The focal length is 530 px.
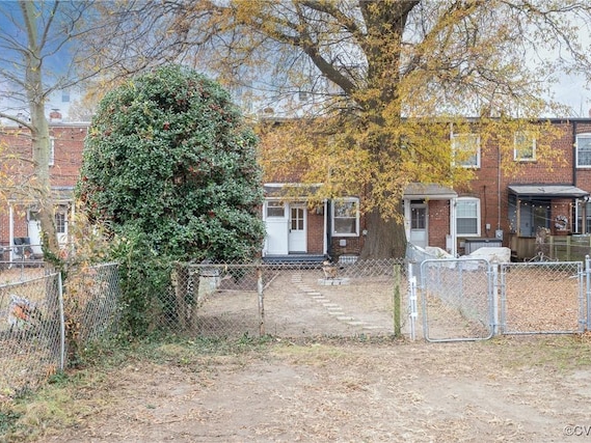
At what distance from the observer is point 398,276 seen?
7.71 metres

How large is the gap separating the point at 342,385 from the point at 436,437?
5.02 ft

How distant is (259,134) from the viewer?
55.7ft

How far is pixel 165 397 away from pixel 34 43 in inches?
189

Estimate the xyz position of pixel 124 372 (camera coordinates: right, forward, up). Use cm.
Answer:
(-195, 606, -172)

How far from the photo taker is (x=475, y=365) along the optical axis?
6529 millimetres

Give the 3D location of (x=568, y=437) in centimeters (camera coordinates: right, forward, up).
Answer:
(220, 429, -174)

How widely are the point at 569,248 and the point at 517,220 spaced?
463 centimetres

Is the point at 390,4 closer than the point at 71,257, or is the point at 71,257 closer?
the point at 71,257

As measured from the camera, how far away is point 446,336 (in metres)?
8.14

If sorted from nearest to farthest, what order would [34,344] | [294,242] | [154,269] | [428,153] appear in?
[34,344] → [154,269] → [428,153] → [294,242]

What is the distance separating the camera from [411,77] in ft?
45.7

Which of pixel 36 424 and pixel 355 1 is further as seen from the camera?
pixel 355 1

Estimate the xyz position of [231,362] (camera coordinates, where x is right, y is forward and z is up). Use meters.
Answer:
(-0.81, 6.66, -1.77)

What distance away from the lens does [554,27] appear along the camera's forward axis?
14.9 metres

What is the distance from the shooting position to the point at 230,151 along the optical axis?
8329 millimetres

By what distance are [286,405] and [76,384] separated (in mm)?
2227

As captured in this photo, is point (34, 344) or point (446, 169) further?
point (446, 169)

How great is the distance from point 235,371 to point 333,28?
1221cm

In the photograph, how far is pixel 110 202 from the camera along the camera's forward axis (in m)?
7.94

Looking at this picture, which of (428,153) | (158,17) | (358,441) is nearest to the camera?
(358,441)

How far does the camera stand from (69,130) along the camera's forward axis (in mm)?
21555

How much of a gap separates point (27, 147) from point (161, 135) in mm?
2407
